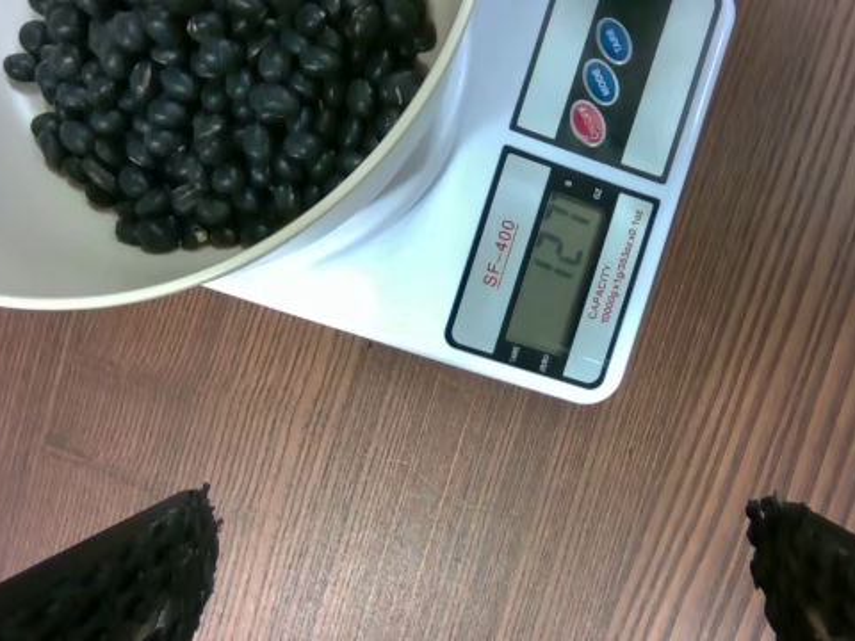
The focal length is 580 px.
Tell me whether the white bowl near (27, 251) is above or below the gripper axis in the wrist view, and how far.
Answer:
up 1.1 in
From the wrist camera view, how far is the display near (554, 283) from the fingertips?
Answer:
approximately 4.3 in
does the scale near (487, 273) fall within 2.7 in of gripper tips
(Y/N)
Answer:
N
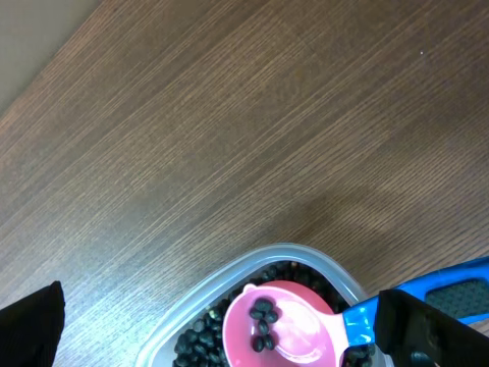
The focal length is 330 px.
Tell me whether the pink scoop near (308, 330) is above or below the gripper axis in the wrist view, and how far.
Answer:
down 3.6 in
